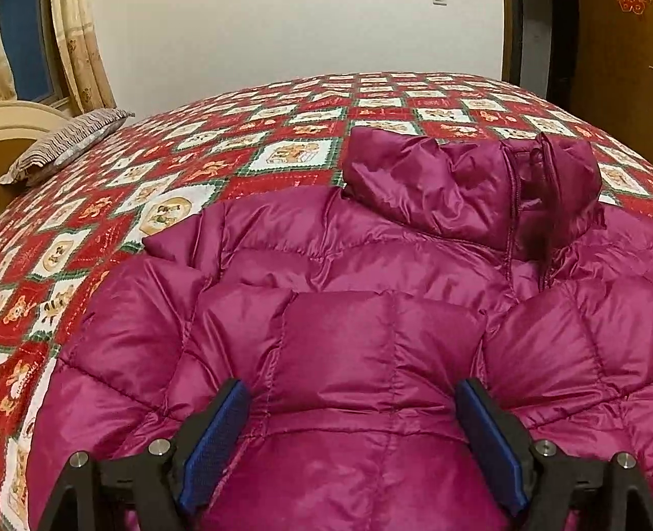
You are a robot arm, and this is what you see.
Input: I'm trying to tell which is farther from the camera, the point at (x=508, y=205) or the point at (x=123, y=250).
Options: the point at (x=123, y=250) | the point at (x=508, y=205)
Output: the point at (x=123, y=250)
Input: Given 3 cm, is the point at (x=586, y=434) nearer the camera than that?
Options: No | Yes
Output: No
Input: Say whether the point at (x=604, y=425) is located less than 13 cm from the camera that shot this.
Options: No | Yes
Output: Yes
Input: Estimate the camera's range to the point at (x=222, y=169).
Options: 29.3 cm | 8.0 cm | 15.3 cm
Output: 29.3 cm
Input: Quick one: depth of the point at (x=167, y=73)?
Options: 221.2 cm | 505.1 cm | 334.3 cm | 146.4 cm
Output: 146.4 cm
Input: Does the point at (x=278, y=91) fall at a range of less than 42 cm from the camera?
Options: No | Yes
Output: No
Input: Tell me the distance between the point at (x=586, y=434) and the point at (x=508, y=205).
Options: 5.5 cm | 10.9 cm
Output: 10.9 cm
